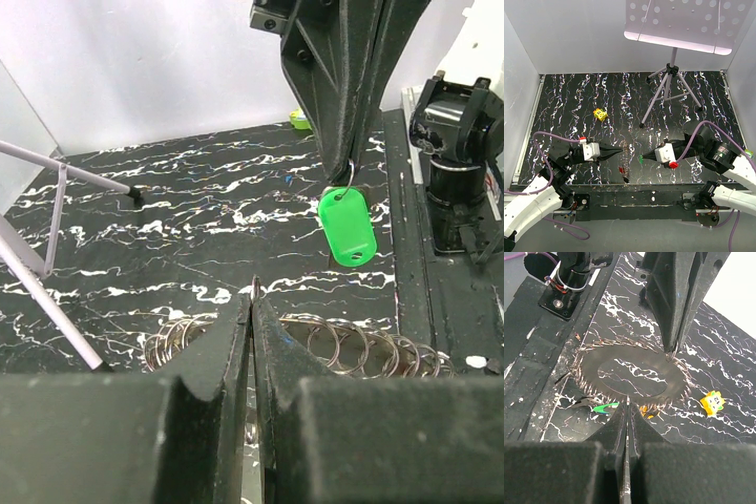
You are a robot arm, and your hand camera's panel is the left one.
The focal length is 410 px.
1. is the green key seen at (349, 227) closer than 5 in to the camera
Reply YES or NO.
NO.
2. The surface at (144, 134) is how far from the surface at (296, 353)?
33.3 in.
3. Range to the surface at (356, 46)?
6.5 in.
